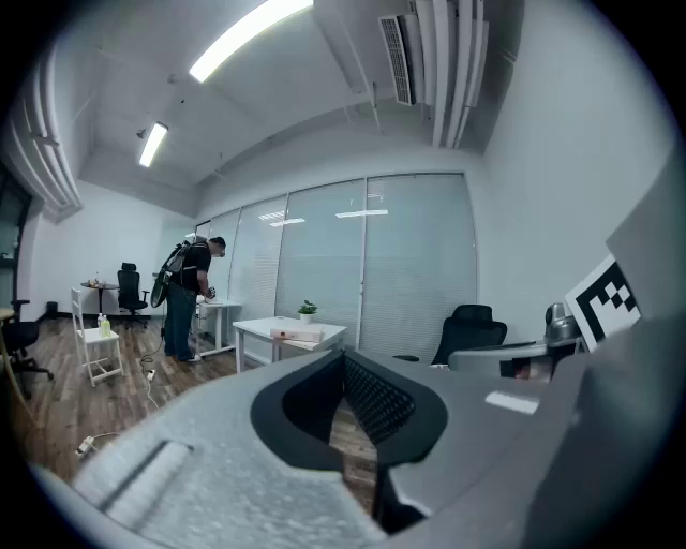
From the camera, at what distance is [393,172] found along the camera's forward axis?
5.354 feet

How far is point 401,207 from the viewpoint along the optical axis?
159.0 centimetres

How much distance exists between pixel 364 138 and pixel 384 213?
121.7cm

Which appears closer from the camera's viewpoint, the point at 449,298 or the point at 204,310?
the point at 449,298

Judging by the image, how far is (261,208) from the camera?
2315 mm

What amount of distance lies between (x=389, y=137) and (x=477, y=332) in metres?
2.386

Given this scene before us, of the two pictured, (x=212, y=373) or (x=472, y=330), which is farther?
(x=212, y=373)

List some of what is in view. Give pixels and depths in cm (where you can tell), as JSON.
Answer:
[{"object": "person", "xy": [192, 295]}, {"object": "table", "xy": [259, 325], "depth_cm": 123.4}]

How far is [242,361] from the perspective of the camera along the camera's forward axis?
46.50 inches

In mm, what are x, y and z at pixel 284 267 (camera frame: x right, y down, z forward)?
(-743, -43, 1982)

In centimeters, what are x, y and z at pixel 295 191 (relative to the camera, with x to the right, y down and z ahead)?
(-67.3, -112.0, 209.2)

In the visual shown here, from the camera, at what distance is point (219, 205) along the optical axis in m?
2.843

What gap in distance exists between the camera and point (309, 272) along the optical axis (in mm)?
1849

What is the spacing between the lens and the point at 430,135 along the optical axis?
5.028 feet

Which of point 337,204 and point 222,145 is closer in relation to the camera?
point 337,204

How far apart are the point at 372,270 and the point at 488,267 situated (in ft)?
3.723

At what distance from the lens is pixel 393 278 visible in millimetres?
1531

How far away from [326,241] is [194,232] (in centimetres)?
392.7
